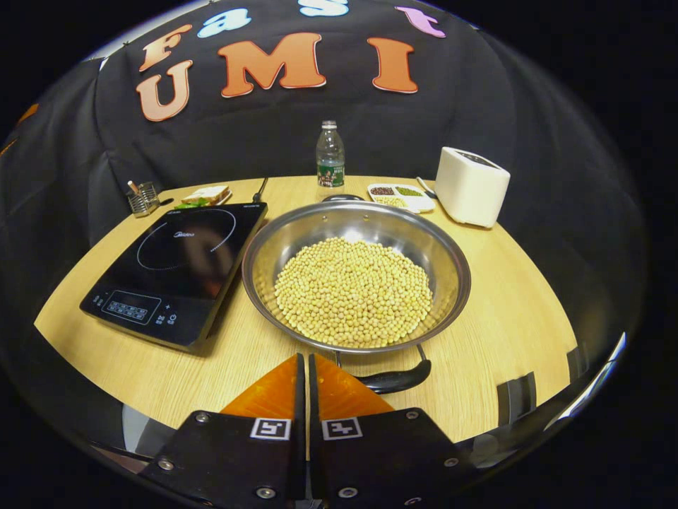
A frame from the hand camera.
Operator: How far does the spot at (155,247) lie from the point of view of this shot?
Robot: 0.269m.
Operator: The black induction cooktop at (179,268) further away than the sandwich plate at (205,195)? (Y/N)
Robot: N.
Operator: how far the steel pot at (450,258) from the sandwich plate at (205,195)
Robot: 0.540m.
Operator: For this image, determine the depth of the steel pot at (450,258).
Robot: 0.261m.
